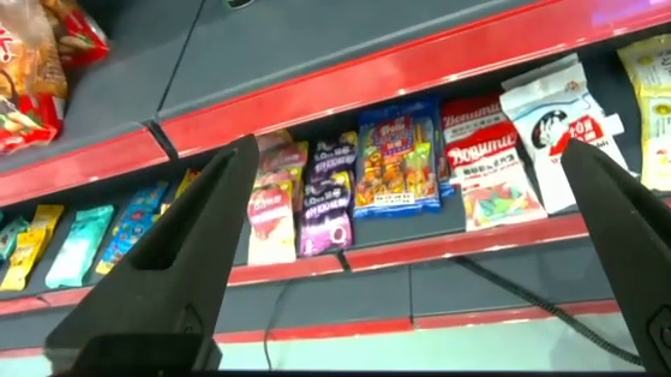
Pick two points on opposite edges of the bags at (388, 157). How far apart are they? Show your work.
True size ≈ 15.1 cm
Edges: (358, 158), (435, 157)
Size in the image = √((435 − 358)² + (158 − 157)²) = 77 px
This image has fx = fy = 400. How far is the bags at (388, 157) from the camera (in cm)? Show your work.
Distance from the camera = focal length × true size / size in the image = 400 × 15.1 / 77 = 78.4 cm
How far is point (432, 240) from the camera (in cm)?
67.2
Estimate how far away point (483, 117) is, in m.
0.719
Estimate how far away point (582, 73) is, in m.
0.646
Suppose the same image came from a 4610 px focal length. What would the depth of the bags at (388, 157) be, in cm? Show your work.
Distance from the camera = focal length × true size / size in the image = 4610 × 15.1 / 77 = 904.0 cm
